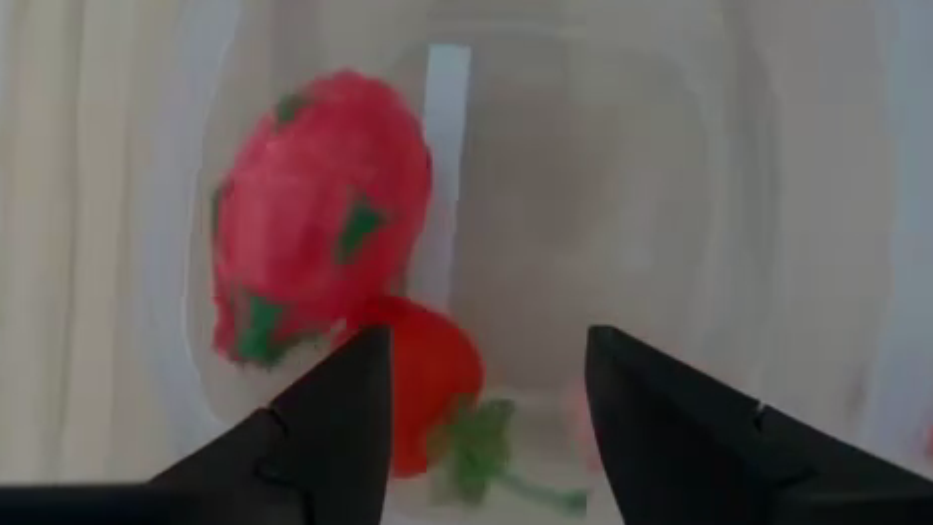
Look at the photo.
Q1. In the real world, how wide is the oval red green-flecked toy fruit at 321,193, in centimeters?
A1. about 4.6 centimeters

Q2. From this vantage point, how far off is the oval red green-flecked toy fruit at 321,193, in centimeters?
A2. about 14.6 centimeters

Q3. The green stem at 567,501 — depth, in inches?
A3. about 6.9 inches

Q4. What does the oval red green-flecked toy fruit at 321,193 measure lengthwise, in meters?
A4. about 0.075 meters

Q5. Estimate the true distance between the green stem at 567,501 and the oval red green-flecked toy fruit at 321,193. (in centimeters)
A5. about 10.7 centimeters

